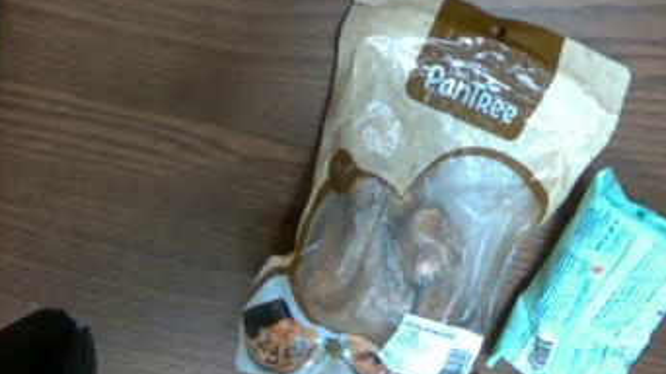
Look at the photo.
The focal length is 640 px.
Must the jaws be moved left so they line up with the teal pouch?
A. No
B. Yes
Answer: A
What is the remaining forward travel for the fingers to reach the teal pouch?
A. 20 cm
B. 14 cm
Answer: A
